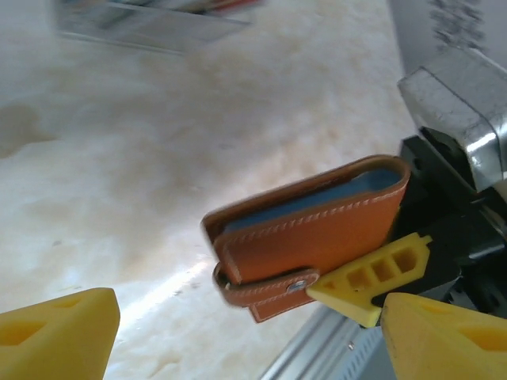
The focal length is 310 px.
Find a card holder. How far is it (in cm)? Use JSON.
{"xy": [273, 255], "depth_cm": 12.3}
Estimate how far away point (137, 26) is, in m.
0.215
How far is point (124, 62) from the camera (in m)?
0.228
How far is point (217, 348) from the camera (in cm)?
27.0
